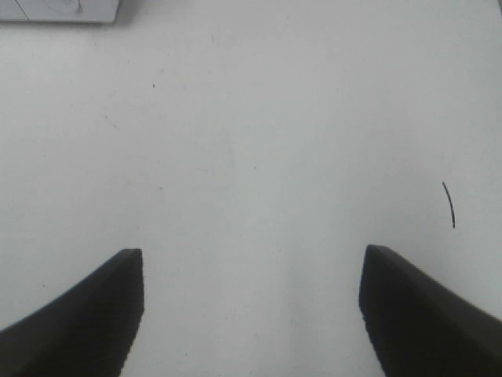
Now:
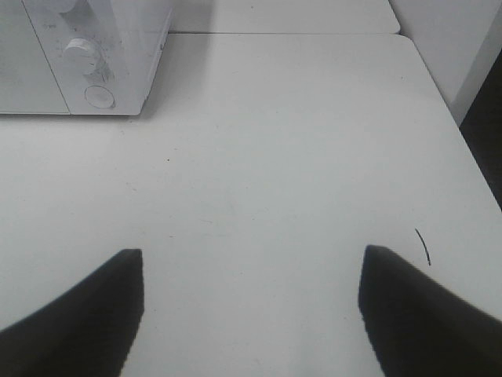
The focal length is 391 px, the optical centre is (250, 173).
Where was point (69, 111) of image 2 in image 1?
[26, 16]
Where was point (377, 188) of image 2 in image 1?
[404, 129]
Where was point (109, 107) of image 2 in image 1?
[75, 12]
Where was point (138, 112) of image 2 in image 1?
[112, 18]
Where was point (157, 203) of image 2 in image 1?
[143, 143]
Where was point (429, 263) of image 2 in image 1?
[453, 225]
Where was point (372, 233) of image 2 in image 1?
[393, 187]
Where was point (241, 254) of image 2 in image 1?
[242, 210]
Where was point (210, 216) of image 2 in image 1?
[206, 162]
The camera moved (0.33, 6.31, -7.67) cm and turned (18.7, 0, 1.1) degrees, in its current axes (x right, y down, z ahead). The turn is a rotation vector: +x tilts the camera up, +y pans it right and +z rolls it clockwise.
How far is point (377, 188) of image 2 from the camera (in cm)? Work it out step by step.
Same point in image 1: (404, 129)
Lens distortion: small
Corrected for the turn = (404, 129) rotated by (-18.7, 0, -1.1) degrees = (407, 255)
Shift in y = 255 - 188 = 67 px
Pixels from centre = 255 - 173 = 82 px
Depth = (focal length × move down - pixels from centre × move ahead) / shift = (391 × 6.31 - 82 × (-7.67)) / 67 = (2467.21 - (-628.94)) / 67 = 3096.15 / 67 = 46.2 cm
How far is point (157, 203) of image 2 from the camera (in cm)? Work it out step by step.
Same point in image 1: (143, 143)
Lens distortion: small
Corrected for the turn = (143, 143) rotated by (-18.7, 0, -1.1) degrees = (140, 275)
Shift in y = 275 - 203 = 72 px
Pixels from centre = 275 - 173 = 102 px
Depth = (focal length × move down - pixels from centre × move ahead) / shift = (391 × 6.31 - 102 × (-7.67)) / 72 = (2467.21 - (-782.34)) / 72 = 3249.55 / 72 = 45.1 cm
